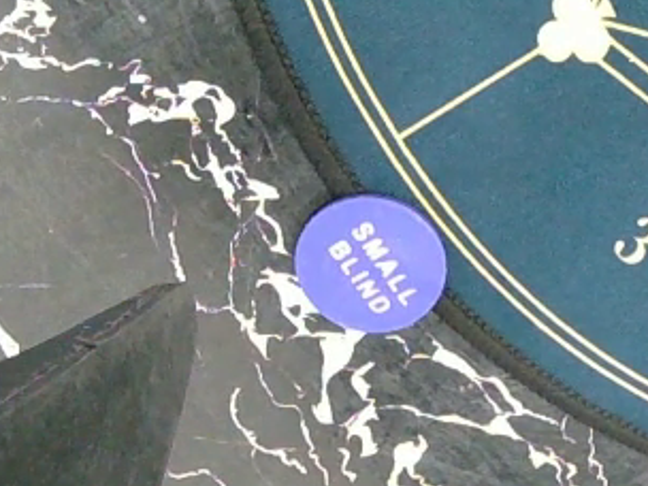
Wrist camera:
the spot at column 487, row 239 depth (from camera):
0.266 m.
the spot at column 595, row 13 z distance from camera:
0.242 m.
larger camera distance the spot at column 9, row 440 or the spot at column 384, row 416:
The spot at column 384, row 416.
